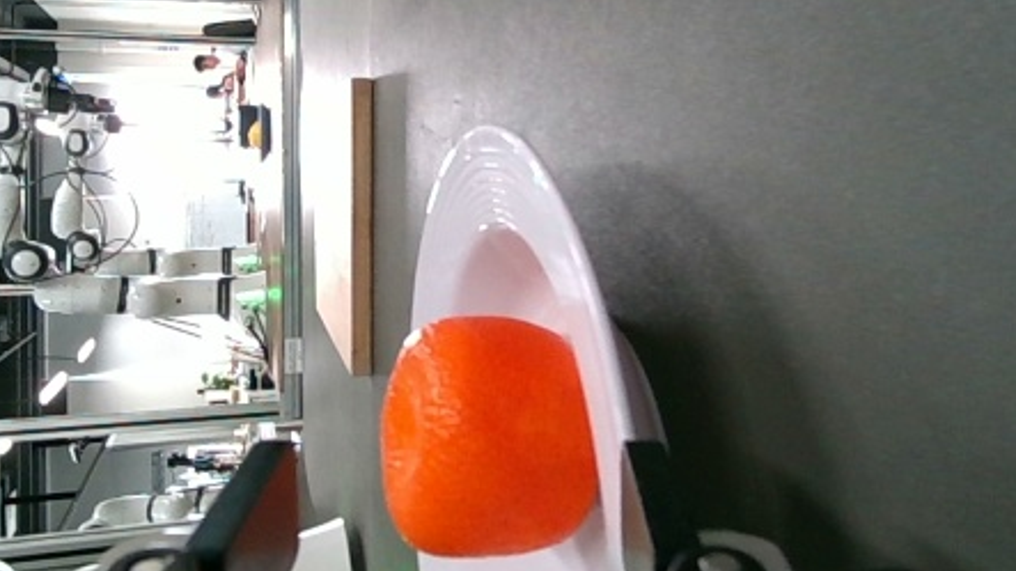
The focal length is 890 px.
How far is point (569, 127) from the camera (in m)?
0.291
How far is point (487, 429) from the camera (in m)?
0.227
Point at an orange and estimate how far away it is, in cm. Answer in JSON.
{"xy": [485, 423], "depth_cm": 22.8}
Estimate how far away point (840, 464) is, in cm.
16.2
